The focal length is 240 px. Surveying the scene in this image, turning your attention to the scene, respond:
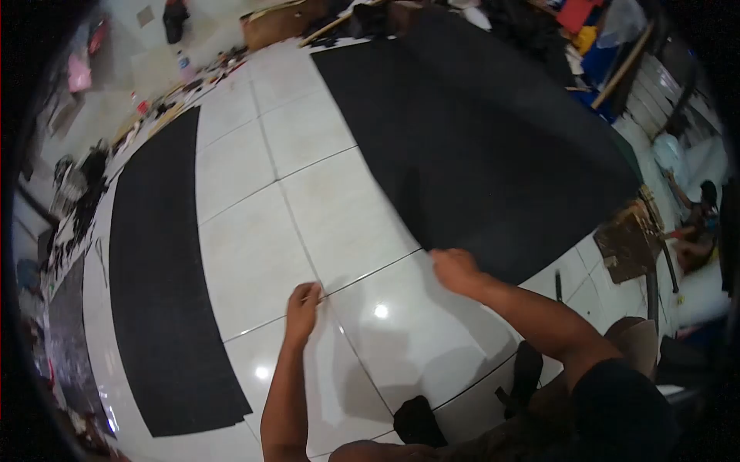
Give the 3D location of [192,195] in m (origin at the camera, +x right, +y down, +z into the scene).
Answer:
(-0.711, -0.161, 0.708)

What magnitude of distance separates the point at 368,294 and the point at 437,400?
1.108 feet

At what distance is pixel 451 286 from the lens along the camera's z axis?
1.348 feet

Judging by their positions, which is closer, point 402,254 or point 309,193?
point 402,254

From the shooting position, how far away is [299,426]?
0.31 m

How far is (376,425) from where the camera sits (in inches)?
18.10

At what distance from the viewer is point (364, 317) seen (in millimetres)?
563

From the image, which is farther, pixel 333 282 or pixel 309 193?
pixel 309 193

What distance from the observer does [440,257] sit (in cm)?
44.7

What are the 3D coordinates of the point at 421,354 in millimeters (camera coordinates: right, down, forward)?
(113, 289, 528)

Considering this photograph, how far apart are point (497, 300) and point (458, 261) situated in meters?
0.10

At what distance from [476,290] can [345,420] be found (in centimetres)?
45.9

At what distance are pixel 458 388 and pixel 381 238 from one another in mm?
452

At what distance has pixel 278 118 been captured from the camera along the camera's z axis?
775 millimetres

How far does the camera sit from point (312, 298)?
438 mm

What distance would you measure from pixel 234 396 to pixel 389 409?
16.72 inches

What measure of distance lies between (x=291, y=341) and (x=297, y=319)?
0.05m

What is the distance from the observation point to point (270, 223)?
650mm

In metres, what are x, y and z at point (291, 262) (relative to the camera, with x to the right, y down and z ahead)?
(-0.226, 0.069, 0.608)

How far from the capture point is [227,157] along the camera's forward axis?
0.75 metres
